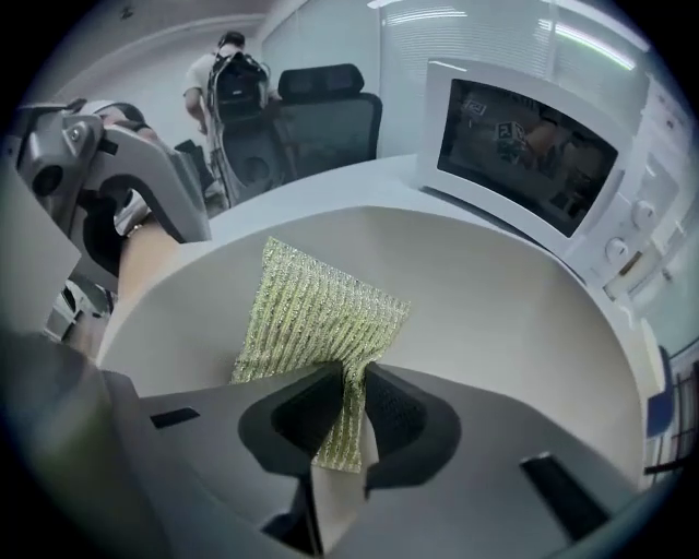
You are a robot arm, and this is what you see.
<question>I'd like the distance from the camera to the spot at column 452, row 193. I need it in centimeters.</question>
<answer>It's about 26.8 centimeters away.</answer>
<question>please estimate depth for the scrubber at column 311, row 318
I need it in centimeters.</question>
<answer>Depth: 10.7 centimeters.</answer>
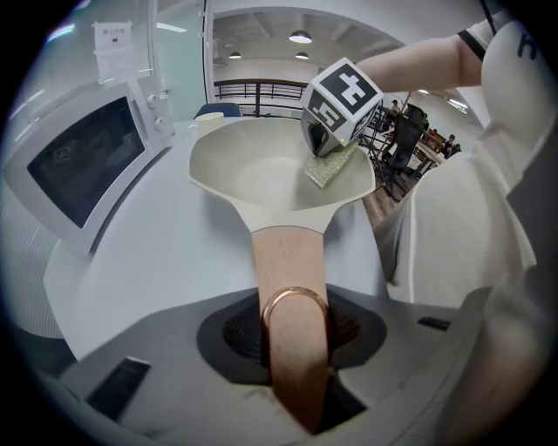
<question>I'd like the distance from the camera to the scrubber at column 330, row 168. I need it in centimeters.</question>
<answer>It's about 24.9 centimeters away.</answer>
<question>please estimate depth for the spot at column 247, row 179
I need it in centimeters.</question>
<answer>Depth: 24.4 centimeters.</answer>
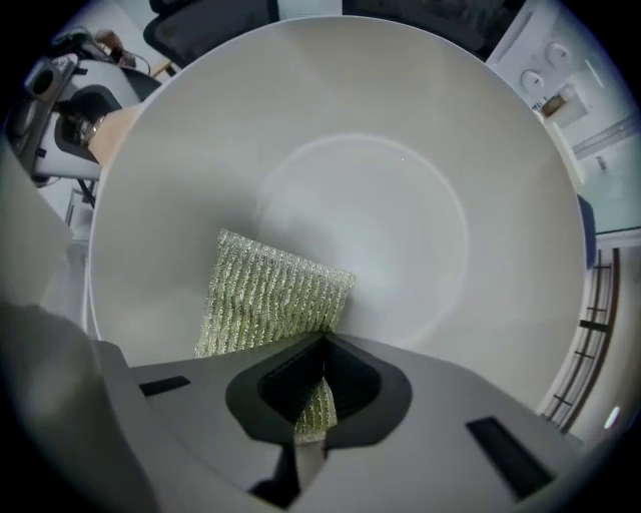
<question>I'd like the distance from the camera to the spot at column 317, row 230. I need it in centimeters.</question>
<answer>It's about 10.8 centimeters away.</answer>
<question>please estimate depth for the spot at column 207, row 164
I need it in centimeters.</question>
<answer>Depth: 10.5 centimeters.</answer>
